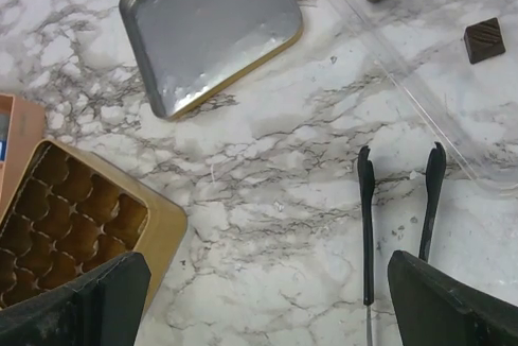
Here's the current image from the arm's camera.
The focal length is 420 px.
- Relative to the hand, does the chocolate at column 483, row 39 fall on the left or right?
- right
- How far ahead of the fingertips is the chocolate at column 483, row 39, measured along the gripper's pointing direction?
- 9 inches
